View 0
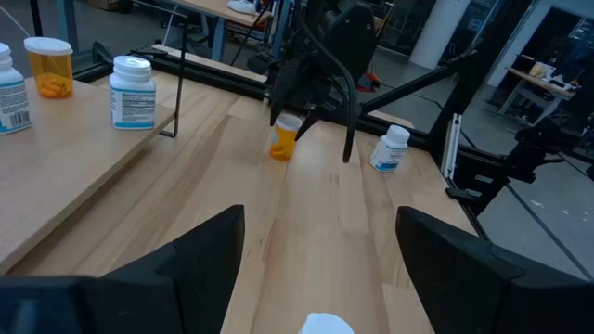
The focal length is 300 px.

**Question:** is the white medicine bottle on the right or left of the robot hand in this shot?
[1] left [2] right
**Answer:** 1

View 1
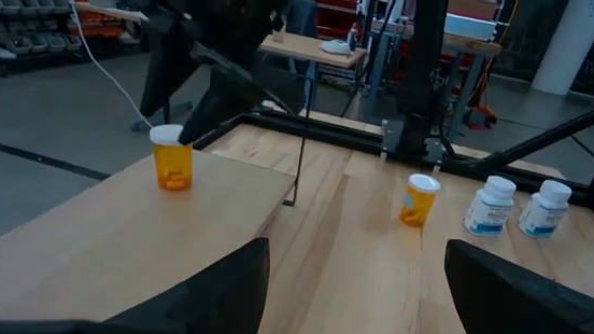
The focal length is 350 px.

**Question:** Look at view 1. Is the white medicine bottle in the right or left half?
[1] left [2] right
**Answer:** 2

